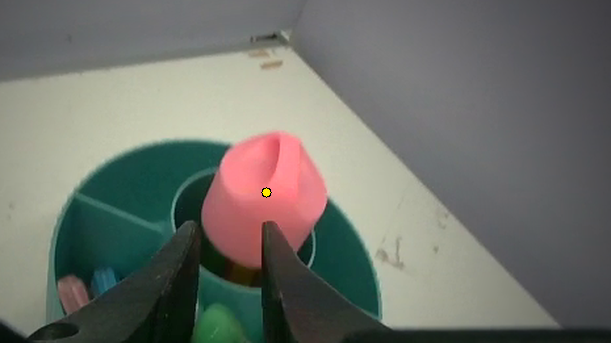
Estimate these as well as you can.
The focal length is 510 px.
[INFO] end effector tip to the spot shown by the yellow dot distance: 34 mm
